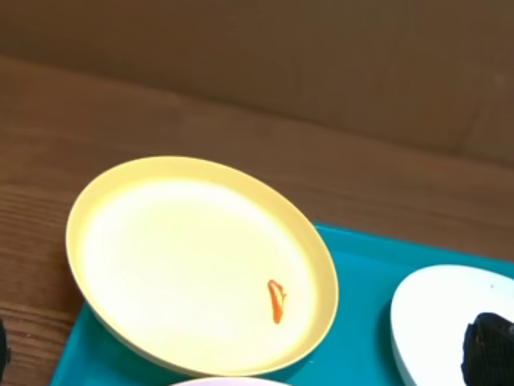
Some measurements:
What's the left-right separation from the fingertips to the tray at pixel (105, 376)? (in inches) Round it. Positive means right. -3
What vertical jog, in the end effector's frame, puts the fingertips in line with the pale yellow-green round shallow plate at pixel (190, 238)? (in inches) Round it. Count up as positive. -5
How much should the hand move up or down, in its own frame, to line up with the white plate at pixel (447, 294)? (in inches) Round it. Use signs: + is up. -7
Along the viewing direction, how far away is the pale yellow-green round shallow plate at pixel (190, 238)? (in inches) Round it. 14
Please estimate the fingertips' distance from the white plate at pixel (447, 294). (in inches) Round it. 13
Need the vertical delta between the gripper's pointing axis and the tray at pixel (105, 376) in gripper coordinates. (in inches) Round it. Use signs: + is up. -6
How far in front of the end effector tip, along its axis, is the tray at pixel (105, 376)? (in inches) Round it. 4
